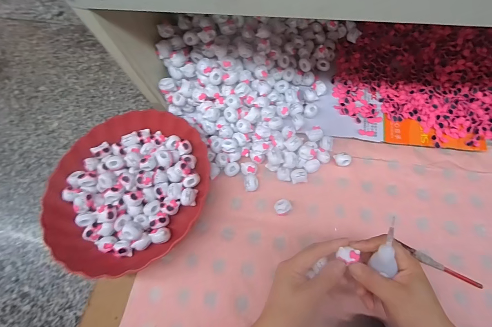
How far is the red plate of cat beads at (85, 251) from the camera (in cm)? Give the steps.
Endpoints: (44, 193), (208, 193)
Actual size ≈ 25.4 cm
Apparent size = 208 - 44 = 164 px
Focal length ≈ 260 px
Depth = focal length * actual size / apparent size = 260 * 25.4 / 164 = 40.3 cm
